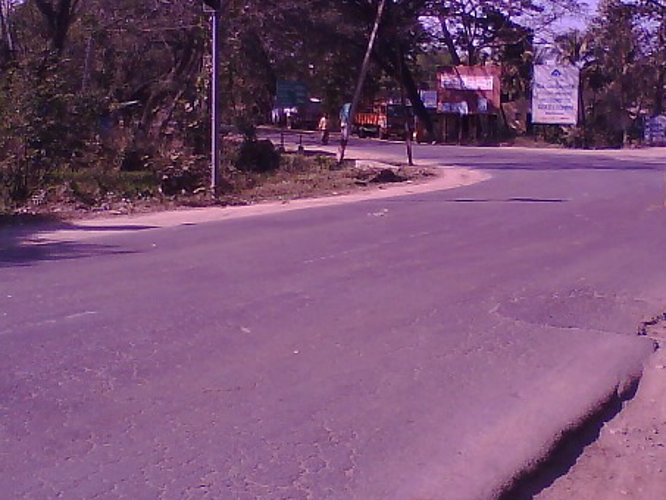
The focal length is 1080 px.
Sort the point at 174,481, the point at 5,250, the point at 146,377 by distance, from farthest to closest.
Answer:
the point at 5,250
the point at 146,377
the point at 174,481

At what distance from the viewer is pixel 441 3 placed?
56.8 m

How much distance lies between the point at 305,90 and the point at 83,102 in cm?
2332

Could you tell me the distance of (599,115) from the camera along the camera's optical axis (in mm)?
62526

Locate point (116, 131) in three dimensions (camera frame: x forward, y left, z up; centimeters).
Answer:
(3352, 660, 363)

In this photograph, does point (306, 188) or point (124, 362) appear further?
point (306, 188)

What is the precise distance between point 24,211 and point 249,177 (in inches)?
368

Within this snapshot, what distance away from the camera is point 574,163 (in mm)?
41691

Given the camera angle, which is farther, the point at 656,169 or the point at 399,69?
the point at 399,69

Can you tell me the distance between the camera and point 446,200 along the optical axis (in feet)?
76.4

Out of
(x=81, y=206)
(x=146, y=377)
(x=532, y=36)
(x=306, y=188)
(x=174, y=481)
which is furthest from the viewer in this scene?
(x=532, y=36)

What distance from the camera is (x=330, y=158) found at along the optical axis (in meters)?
38.2

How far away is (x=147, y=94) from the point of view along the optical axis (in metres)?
42.4

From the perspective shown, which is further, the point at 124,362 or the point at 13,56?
the point at 13,56

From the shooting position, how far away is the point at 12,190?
22.4 meters

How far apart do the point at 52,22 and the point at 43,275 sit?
70.3 feet

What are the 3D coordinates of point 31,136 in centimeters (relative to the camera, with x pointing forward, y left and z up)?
(2200, 601, 229)

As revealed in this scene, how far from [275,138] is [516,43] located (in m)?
15.2

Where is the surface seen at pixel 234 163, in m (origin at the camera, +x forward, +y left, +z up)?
(31.26, 2.82, 2.48)

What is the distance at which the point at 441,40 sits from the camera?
62860mm

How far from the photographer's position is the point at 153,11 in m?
39.9

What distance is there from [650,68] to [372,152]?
23.9m

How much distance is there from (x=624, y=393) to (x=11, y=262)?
333 inches
